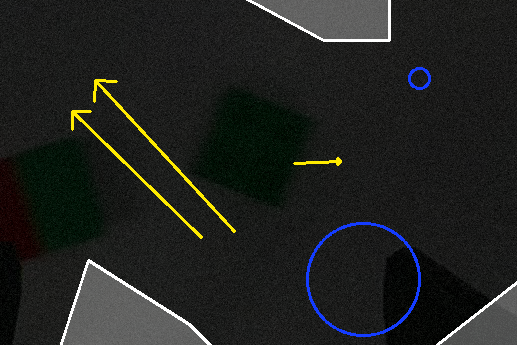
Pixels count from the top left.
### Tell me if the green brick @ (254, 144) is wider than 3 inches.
no

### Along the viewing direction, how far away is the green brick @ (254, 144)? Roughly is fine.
10 inches

